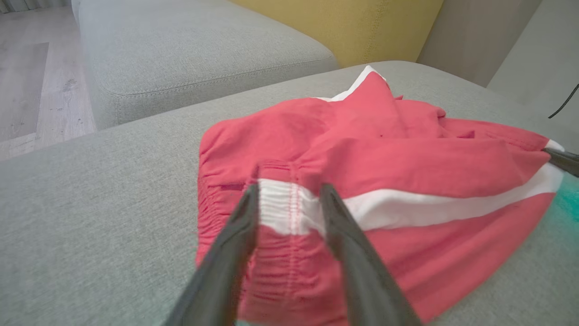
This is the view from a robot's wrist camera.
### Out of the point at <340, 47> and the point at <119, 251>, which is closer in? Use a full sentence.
Of the point at <340, 47> and the point at <119, 251>, the camera is closer to the point at <119, 251>.

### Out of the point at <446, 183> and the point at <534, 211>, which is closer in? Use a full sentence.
Of the point at <446, 183> and the point at <534, 211>, the camera is closer to the point at <446, 183>.

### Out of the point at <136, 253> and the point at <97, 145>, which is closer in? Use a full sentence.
Of the point at <136, 253> and the point at <97, 145>, the camera is closer to the point at <136, 253>.

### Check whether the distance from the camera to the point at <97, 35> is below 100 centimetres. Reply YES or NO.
YES.

